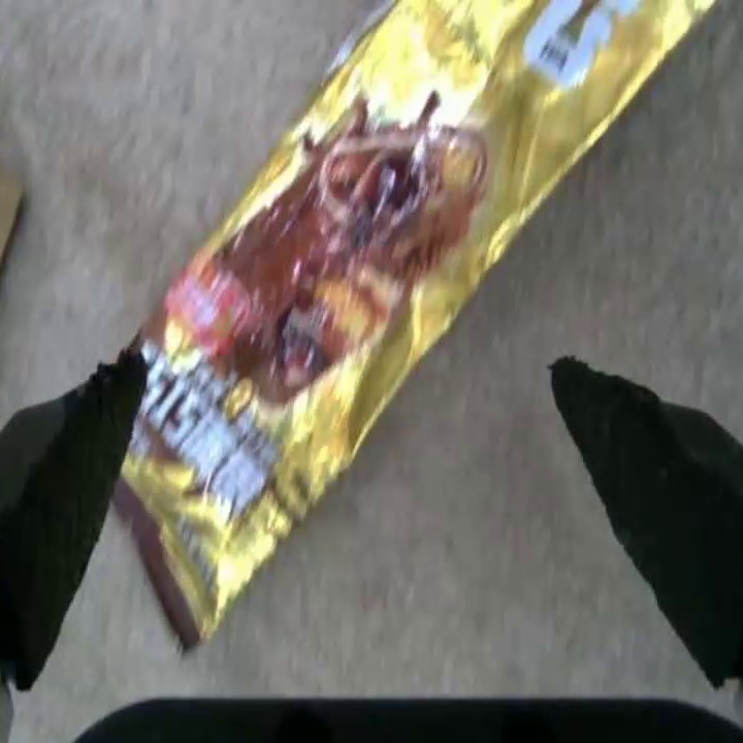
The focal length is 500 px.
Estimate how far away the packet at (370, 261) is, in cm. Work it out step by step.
True span ~ 7.5 cm
Edges: (259, 174), (451, 325)
Apparent span = sqrt((451 - 259)**2 + (325 - 174)**2) = 244 px
Distance from the camera = focal length * true span / apparent span = 500 * 7.5 / 244 = 15.4 cm
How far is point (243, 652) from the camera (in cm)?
18.9
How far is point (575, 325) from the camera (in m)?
0.156
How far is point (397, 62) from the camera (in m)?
0.157
